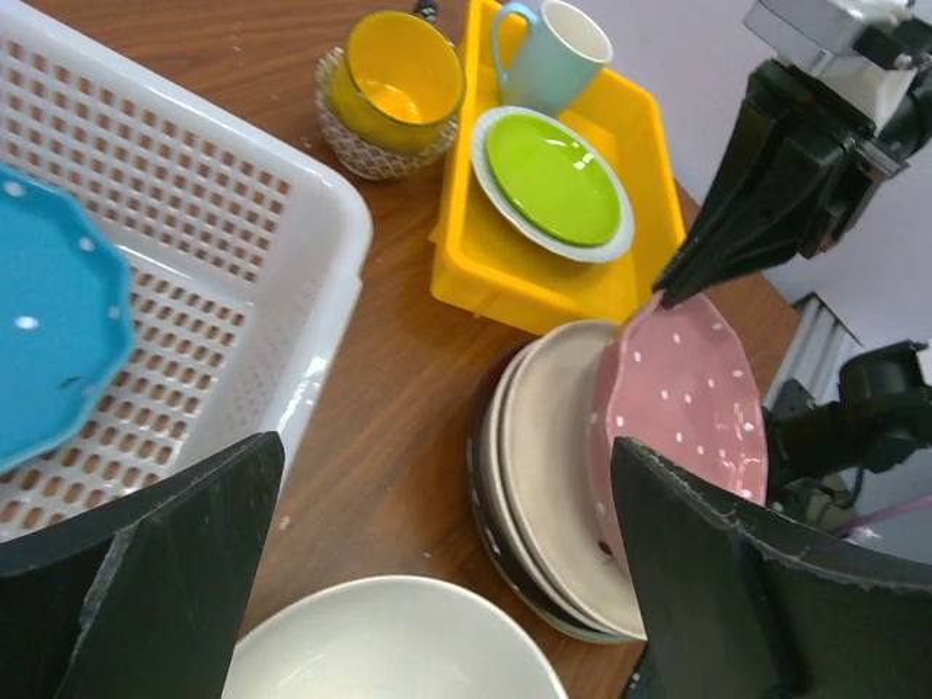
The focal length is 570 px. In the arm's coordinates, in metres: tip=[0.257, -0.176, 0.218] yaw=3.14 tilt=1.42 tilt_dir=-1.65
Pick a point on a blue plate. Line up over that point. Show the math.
Blue plate: pixel (66, 324)
Where the gripper would land: (289, 581)
Error right in the picture ~ -0.138 m
Error up in the picture ~ 0.115 m
Picture right, in the arm's axes = (cos(yaw), sin(yaw)) = (cos(3.14), sin(3.14)) = (-1.000, 0.002)
Picture up, in the arm's axes = (-sin(yaw), cos(yaw)) = (-0.002, -1.000)
Move = error right * picture right + error up * picture up = -0.138 * (-1.000, 0.002) + 0.115 * (-0.002, -1.000) = (0.138, -0.115) m
Goal = tip + move = (0.257, -0.176) + (0.138, -0.115) = (0.395, -0.291) m
Distance to move = sqrt(0.138**2 + (-0.115)**2) = 0.180 m
Already lined up (within 0.02 m)? 0.180 >= 0.02, so no
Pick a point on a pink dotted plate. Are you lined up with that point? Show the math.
Pink dotted plate: pixel (674, 382)
Where the gripper would land: (289, 581)
Error right in the picture ~ 0.206 m
Error up in the picture ~ 0.120 m
Picture right, in the arm's axes = (cos(yaw), sin(yaw)) = (cos(3.14), sin(3.14)) = (-1.000, 0.002)
Picture up, in the arm's axes = (-sin(yaw), cos(yaw)) = (-0.002, -1.000)
Move = error right * picture right + error up * picture up = 0.206 * (-1.000, 0.002) + 0.120 * (-0.002, -1.000) = (-0.206, -0.120) m
Goal = tip + move = (0.257, -0.176) + (-0.206, -0.120) = (0.051, -0.296) m
Distance to move = sqrt((-0.206)**2 + (-0.120)**2) = 0.238 m
Lined up (within 0.02 m)? 0.238 >= 0.02, so no
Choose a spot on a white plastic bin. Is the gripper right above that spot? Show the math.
White plastic bin: pixel (243, 236)
Where the gripper would land: (289, 581)
Error right in the picture ~ -0.065 m
Error up in the picture ~ 0.182 m
Picture right, in the arm's axes = (cos(yaw), sin(yaw)) = (cos(3.14), sin(3.14)) = (-1.000, 0.002)
Picture up, in the arm's axes = (-sin(yaw), cos(yaw)) = (-0.002, -1.000)
Move = error right * picture right + error up * picture up = -0.065 * (-1.000, 0.002) + 0.182 * (-0.002, -1.000) = (0.065, -0.182) m
Goal = tip + move = (0.257, -0.176) + (0.065, -0.182) = (0.322, -0.358) m
Distance to move = sqrt(0.065**2 + (-0.182)**2) = 0.193 m
Lined up (within 0.02 m)? 0.193 >= 0.02, so no
